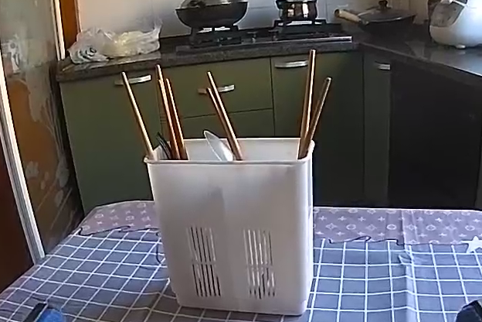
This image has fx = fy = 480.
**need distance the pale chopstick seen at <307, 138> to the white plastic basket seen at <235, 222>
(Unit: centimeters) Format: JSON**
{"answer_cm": 9.8}

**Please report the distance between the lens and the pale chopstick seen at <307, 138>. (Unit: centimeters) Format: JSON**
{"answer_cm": 42.3}

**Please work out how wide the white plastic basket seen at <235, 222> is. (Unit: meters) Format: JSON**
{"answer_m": 0.140}

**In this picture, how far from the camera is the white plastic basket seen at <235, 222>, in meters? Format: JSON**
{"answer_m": 0.413}

